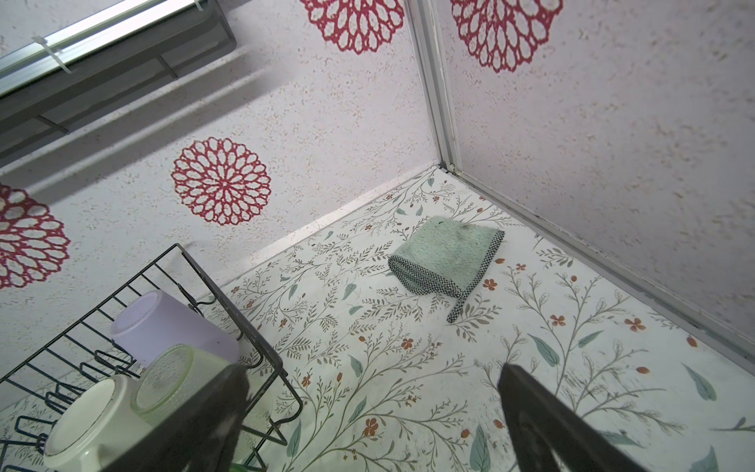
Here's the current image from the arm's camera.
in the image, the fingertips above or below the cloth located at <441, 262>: Below.
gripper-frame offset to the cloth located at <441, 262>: Right by 98 mm; down by 120 mm; forward by 251 mm.
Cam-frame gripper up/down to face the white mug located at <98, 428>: Down.
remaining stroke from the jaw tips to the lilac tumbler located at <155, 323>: 161 mm.
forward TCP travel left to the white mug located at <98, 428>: 96 mm.
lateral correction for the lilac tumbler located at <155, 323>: Left.
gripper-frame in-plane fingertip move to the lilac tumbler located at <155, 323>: Left by 243 mm; down by 133 mm.
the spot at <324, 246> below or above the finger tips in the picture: Above.
